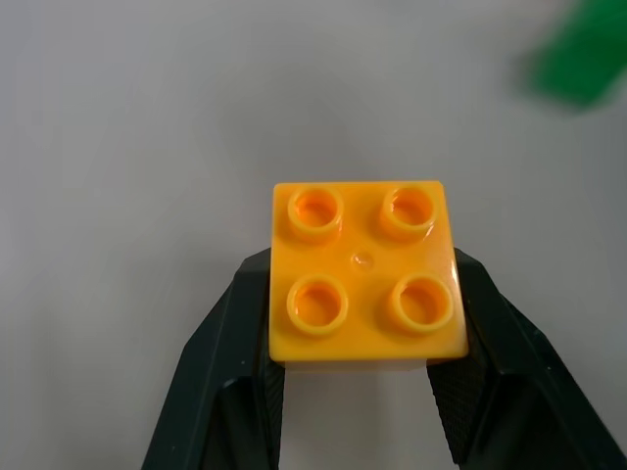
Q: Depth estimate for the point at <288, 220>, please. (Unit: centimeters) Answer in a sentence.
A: The z-distance from the camera to the point at <288, 220> is 7.5 cm.
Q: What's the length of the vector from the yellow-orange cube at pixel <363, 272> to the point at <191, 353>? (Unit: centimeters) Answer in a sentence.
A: Measured in 3D, the distance from the yellow-orange cube at pixel <363, 272> to the point at <191, 353> is 3.3 cm.
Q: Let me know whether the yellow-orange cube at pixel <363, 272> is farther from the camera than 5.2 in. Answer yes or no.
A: no
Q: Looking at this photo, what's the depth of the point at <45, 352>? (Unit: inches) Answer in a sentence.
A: The distance between the lens and the point at <45, 352> is 4.6 in.
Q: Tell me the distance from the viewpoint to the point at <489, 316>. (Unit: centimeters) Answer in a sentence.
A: The estimated depth of the point at <489, 316> from the camera is 6.7 cm.
